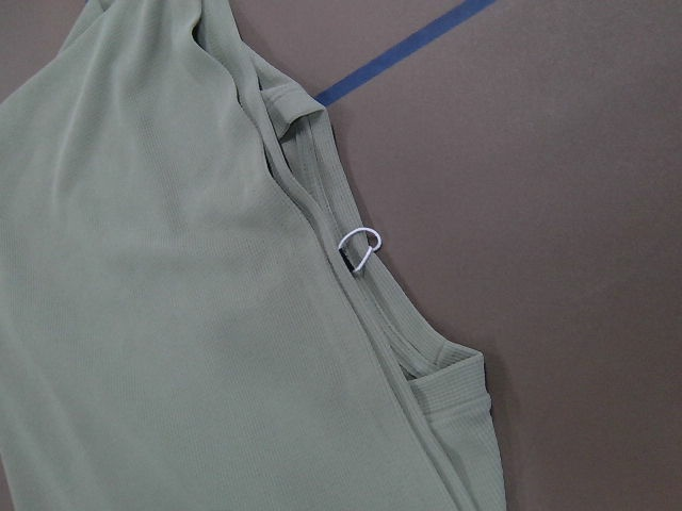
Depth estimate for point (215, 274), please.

It's 316 mm away.

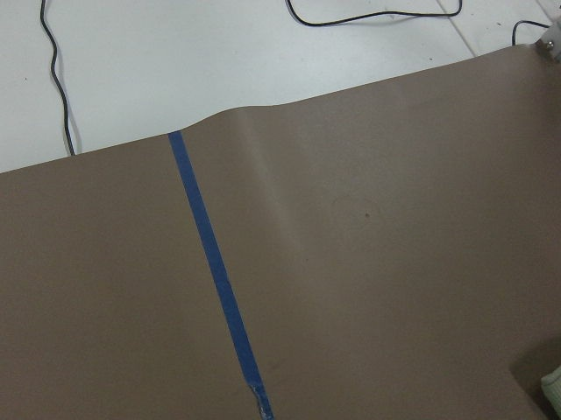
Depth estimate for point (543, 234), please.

It's 325 mm away.

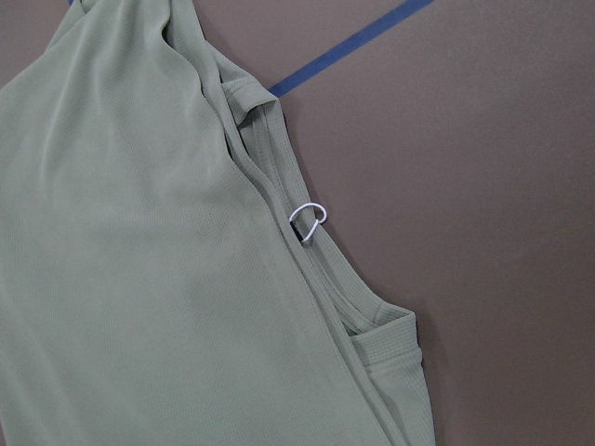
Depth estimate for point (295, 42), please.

It's 295 mm away.

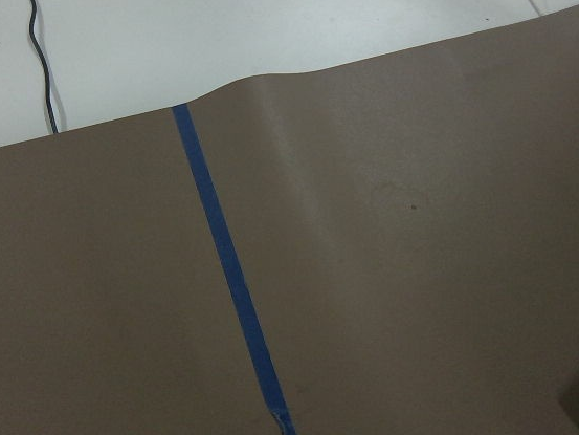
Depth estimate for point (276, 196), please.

It's 307 mm away.

